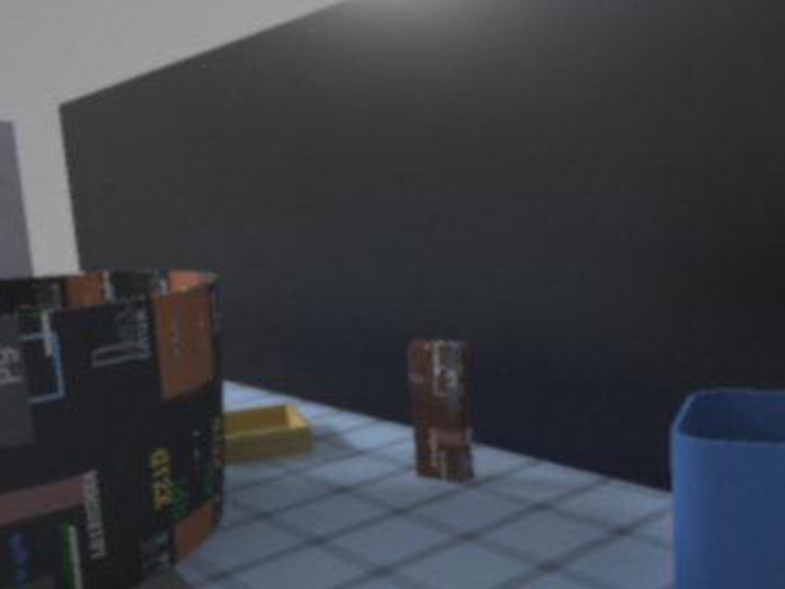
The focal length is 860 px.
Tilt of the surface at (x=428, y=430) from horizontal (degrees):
90
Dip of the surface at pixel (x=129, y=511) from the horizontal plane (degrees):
84
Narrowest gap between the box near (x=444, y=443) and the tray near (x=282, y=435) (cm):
8.1
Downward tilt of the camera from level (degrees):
6
